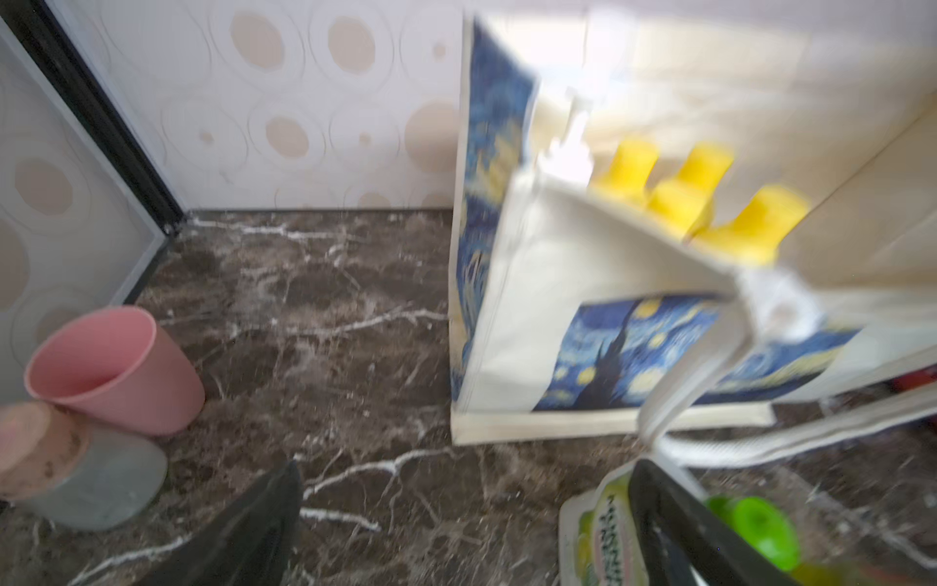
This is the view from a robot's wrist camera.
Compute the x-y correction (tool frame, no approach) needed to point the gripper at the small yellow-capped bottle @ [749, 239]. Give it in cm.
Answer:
17.7 centimetres to the right, 2.4 centimetres up.
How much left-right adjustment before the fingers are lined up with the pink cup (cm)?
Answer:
30.8 centimetres to the left.
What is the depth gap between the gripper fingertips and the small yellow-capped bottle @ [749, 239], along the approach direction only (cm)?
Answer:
13.2 centimetres.
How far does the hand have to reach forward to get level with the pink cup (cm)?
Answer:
16.4 centimetres.
